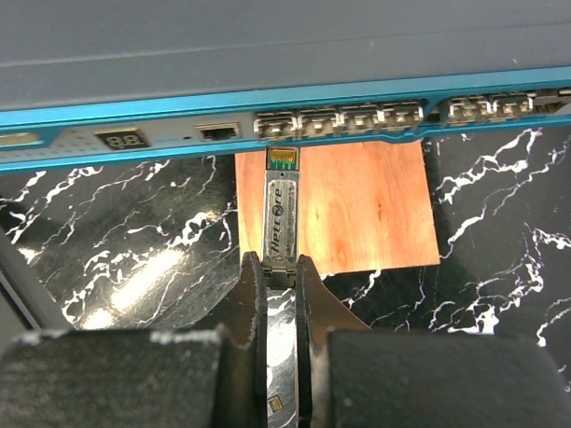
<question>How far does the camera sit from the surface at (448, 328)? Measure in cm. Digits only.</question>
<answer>39.9</answer>
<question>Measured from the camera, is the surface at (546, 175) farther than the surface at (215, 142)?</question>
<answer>Yes.</answer>
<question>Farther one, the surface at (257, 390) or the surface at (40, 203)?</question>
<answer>surface at (40, 203)</answer>
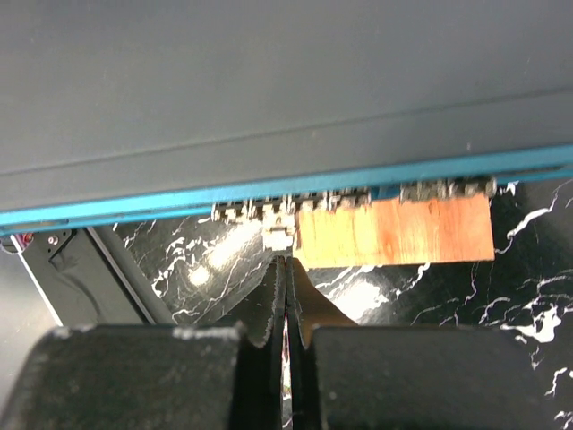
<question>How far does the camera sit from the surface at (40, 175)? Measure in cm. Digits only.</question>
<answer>13.7</answer>
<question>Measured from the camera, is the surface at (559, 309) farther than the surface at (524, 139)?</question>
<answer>Yes.</answer>
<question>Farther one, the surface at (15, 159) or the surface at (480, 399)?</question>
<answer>surface at (15, 159)</answer>
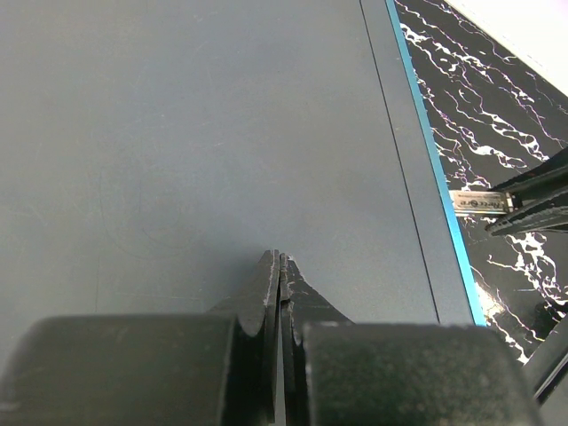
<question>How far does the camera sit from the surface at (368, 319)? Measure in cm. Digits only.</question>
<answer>15.1</answer>
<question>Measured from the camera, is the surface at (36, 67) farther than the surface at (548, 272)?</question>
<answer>No.</answer>
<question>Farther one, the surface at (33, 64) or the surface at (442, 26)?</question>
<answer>surface at (442, 26)</answer>
